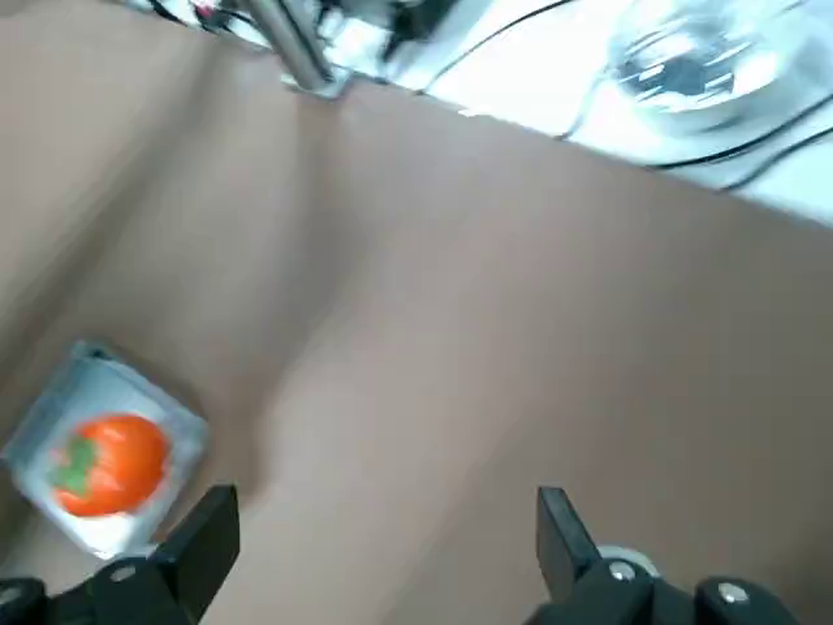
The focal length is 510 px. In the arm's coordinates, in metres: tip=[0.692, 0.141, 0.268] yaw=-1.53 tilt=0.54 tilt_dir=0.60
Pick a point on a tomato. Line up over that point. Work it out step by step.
Tomato: pixel (111, 462)
Spot straight below the gripper: (511, 491)
Gap right in the image ≈ -0.311 m
Gap up in the image ≈ 0.023 m
Image right, in the arm's axes = (cos(yaw), sin(yaw)) = (cos(-1.53), sin(-1.53)) = (0.041, -0.999)
Image up, in the arm's axes = (-sin(yaw), cos(yaw)) = (0.999, 0.041)
Move = gap right × image right + gap up × image up = -0.311 × (0.041, -0.999) + 0.023 × (0.999, 0.041) = (0.010, 0.312) m
New position = tip + move = (0.692, 0.141) + (0.010, 0.312) = (0.702, 0.453) m
Length of the move = √(0.010² + 0.312²) = 0.312 m
Lined up before moving (within 0.02 m)? 0.312 ≥ 0.02, so no
